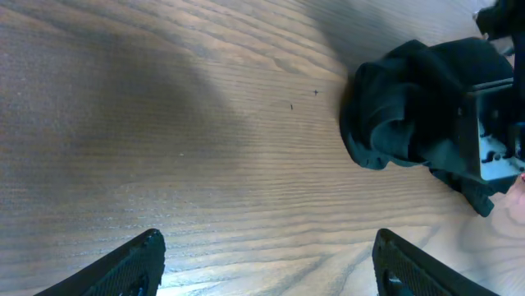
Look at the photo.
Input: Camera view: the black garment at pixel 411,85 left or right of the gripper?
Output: Right.
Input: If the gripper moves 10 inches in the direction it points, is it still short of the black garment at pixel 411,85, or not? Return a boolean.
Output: False
